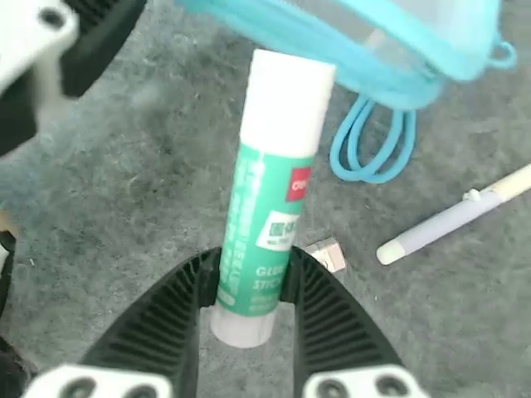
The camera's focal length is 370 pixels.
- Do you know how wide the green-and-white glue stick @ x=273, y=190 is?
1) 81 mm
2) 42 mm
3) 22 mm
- 3)
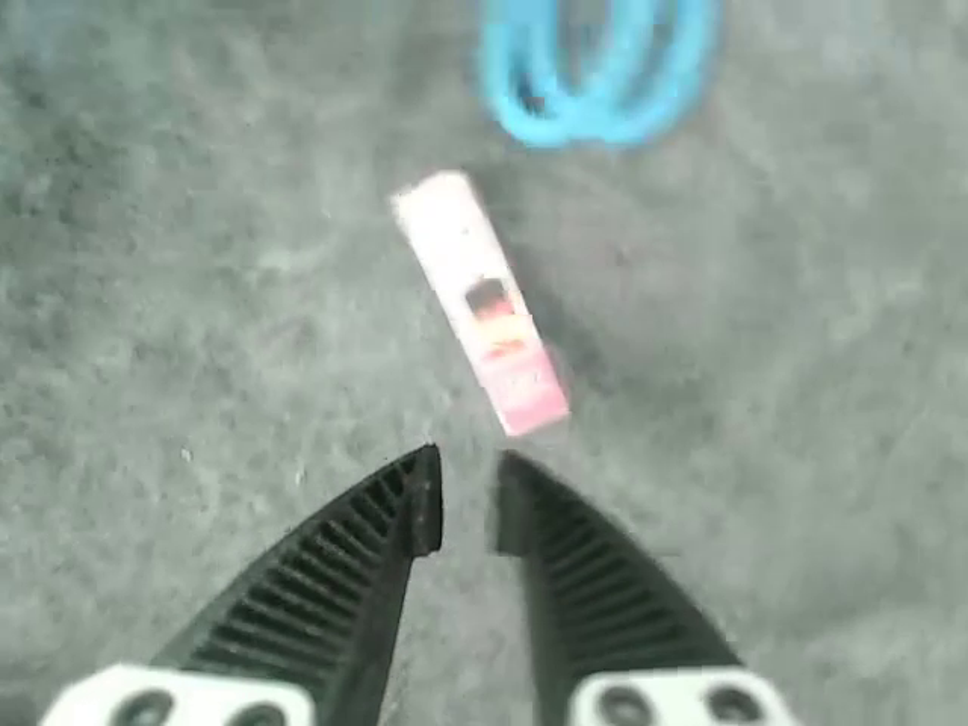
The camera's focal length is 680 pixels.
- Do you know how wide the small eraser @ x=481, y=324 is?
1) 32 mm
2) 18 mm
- 2)
